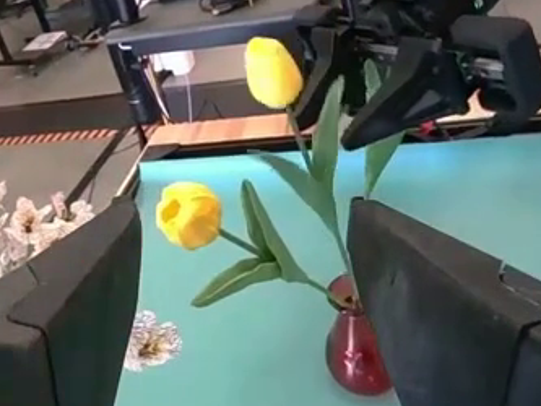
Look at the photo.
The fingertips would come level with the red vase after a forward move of 9.9 in.
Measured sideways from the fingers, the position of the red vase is 4.9 in to the right.
